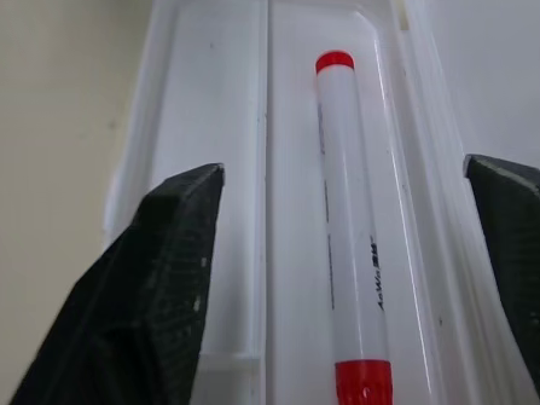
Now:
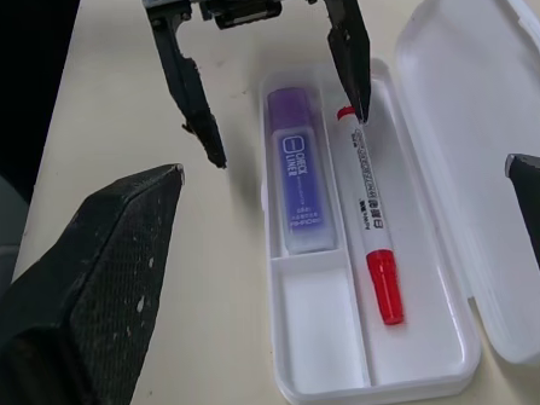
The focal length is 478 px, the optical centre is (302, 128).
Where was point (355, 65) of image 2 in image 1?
moved
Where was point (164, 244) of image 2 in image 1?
on the gripper
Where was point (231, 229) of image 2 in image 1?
[84, 221]
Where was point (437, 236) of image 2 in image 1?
[438, 331]
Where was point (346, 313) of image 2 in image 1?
out of view
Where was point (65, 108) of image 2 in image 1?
out of view
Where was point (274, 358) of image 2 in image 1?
out of view
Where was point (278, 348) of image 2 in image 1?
out of view
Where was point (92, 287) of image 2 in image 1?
on the gripper
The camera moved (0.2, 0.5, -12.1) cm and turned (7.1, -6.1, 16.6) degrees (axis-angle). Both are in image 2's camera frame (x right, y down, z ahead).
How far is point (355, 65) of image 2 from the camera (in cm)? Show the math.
Match in image 1: it moved, so can't triangulate
Depth by eye ≈ 25.3 cm
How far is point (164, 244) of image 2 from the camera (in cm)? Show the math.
Match in image 1: it moves with the camera, so can't triangulate
Depth by eye ≈ 9.1 cm
